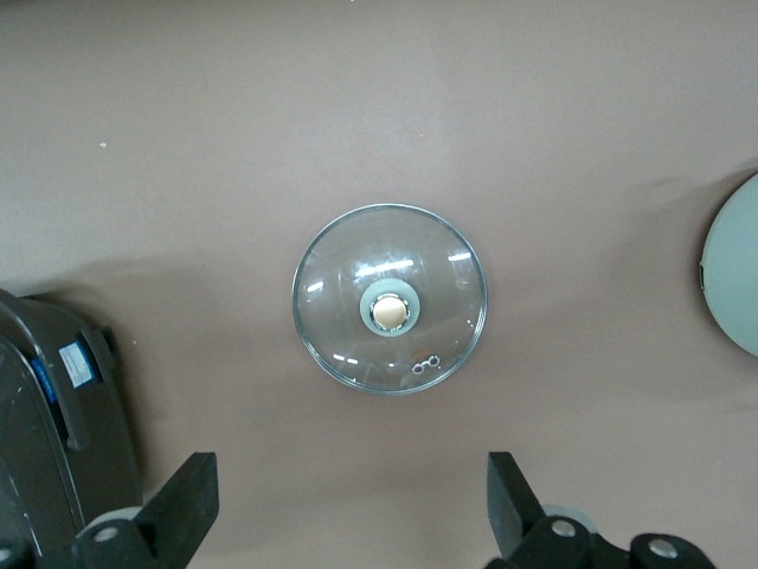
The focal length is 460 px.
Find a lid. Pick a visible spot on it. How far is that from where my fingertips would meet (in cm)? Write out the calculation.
Where the fingertips would meet: at (353, 463), depth ≈ 16.4 cm
Lid: at (391, 291), depth ≈ 52.4 cm
Forward = object depth - fingertip depth = 52.4 - 16.4 = 36.0 cm
Right of the fingertips ≈ 2.0 cm
Down from the fingertips ≈ -6.1 cm
Distance = √(forward² + right² + down²) = √(36.0² + 2.0² + (-6.1)²) = 36.6 cm
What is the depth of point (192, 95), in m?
0.536
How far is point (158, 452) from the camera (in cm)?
60.8
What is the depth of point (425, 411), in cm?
59.1
